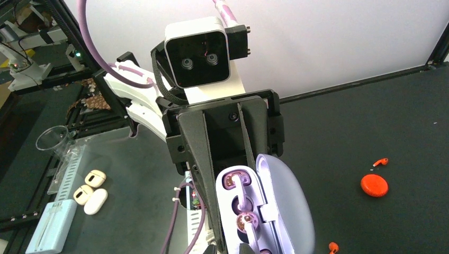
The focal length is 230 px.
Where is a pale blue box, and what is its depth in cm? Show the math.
Location: (52, 225)
Edge pixels: (38, 222), (68, 233)
Span in pixels = sqrt((68 - 38)^2 + (233 - 222)^2) = 32 px
Actual span: about 8.1 cm
Distance from the camera = focal length * actual span / span in pixels = 230 * 8.1 / 32 = 58.2 cm
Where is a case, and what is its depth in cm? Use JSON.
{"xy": [285, 206], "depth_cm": 11.2}
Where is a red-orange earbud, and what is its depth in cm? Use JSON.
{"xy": [379, 162], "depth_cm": 52.7}
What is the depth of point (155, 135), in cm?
72.7
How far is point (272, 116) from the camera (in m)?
0.204
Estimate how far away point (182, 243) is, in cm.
49.1
